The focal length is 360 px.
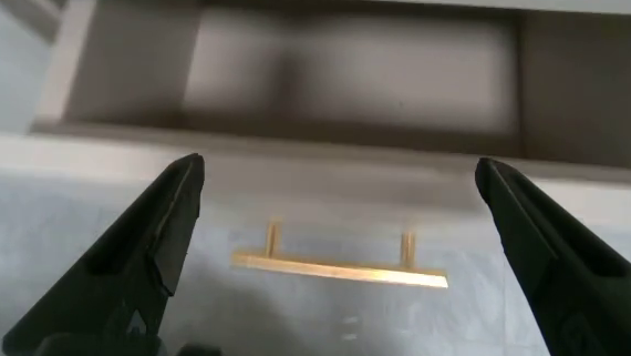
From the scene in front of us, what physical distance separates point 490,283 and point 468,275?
4.1cm

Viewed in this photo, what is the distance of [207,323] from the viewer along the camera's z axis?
0.67m

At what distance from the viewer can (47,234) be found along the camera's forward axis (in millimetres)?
727

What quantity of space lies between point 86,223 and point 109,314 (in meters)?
0.76

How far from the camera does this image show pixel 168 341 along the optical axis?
0.67 m

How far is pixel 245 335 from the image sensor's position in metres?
0.67

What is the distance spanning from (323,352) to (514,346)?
33.4 cm

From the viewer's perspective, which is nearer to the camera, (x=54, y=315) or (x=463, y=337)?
(x=54, y=315)

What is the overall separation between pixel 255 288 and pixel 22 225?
49.7 cm

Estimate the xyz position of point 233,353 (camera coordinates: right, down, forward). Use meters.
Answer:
(-0.151, 0.319, 0.662)

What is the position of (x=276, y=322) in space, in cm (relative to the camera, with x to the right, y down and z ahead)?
(-7.3, 26.4, 66.8)

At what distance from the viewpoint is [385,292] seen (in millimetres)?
664

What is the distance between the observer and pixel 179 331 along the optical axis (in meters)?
0.67

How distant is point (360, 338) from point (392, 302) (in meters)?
0.09

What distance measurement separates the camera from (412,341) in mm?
647

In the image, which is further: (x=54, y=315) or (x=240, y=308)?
(x=240, y=308)

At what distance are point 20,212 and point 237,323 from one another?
0.51 meters

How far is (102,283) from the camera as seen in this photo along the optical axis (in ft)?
0.30

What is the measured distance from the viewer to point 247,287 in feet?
2.24

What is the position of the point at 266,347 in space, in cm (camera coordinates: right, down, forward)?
(-9.0, 30.8, 66.1)
